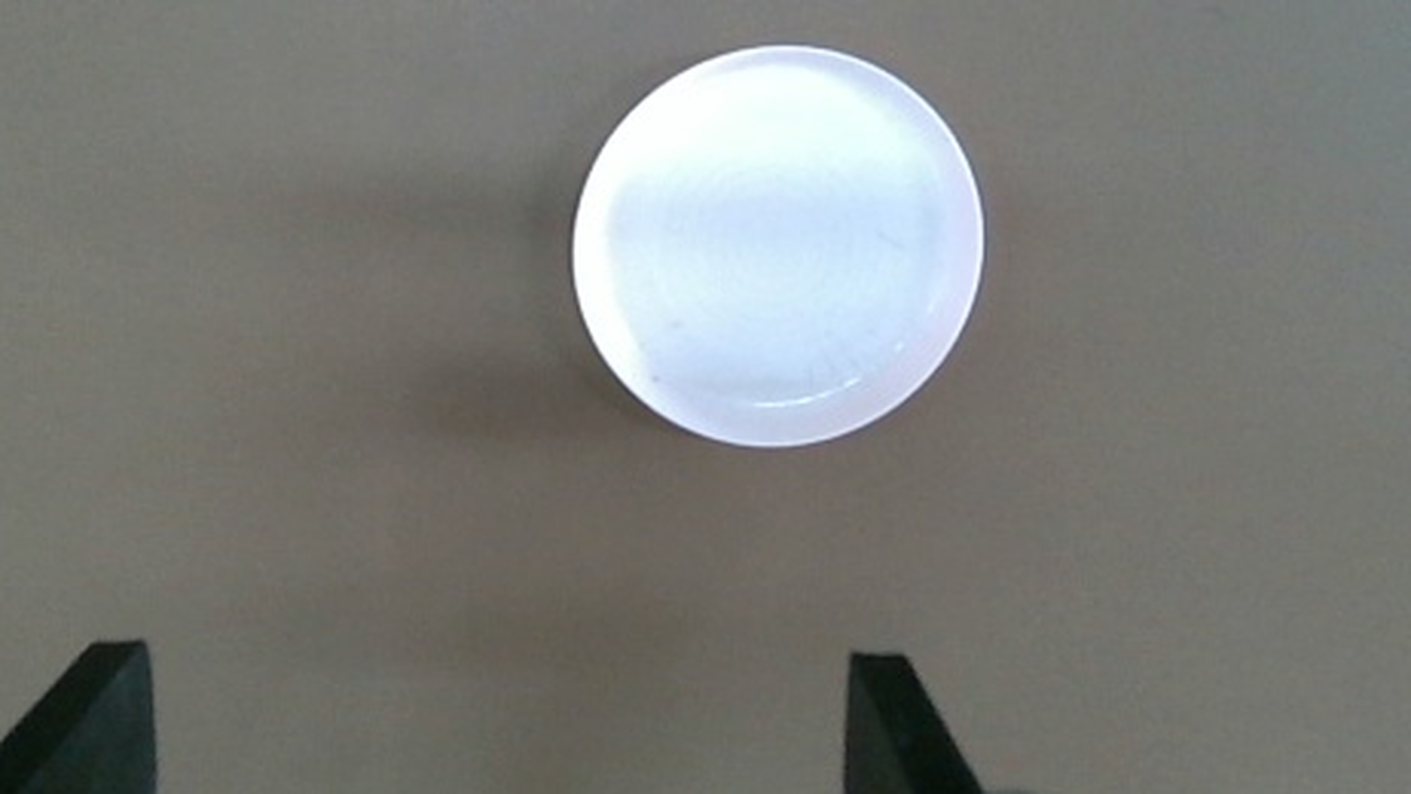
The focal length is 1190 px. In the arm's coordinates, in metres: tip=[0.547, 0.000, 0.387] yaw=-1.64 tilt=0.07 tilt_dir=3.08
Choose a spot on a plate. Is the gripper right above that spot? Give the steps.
Plate: pixel (780, 212)
Where the gripper would land: (555, 223)
Offset right in the image ~ 0.103 m
Offset up in the image ~ 0.005 m
Image right, in the arm's axes = (cos(yaw), sin(yaw)) = (cos(-1.64), sin(-1.64)) = (-0.069, -0.998)
Image up, in the arm's axes = (-sin(yaw), cos(yaw)) = (0.998, -0.069)
Move = offset right * image right + offset up * image up = 0.103 * (-0.069, -0.998) + 0.005 * (0.998, -0.069) = (-0.002, -0.103) m
New position = tip + move = (0.547, 0.000) + (-0.002, -0.103) = (0.545, -0.103) m
Distance to move = sqrt((-0.002)**2 + (-0.103)**2) = 0.103 m
Lined up (within 0.02 m)? 0.103 >= 0.02, so no
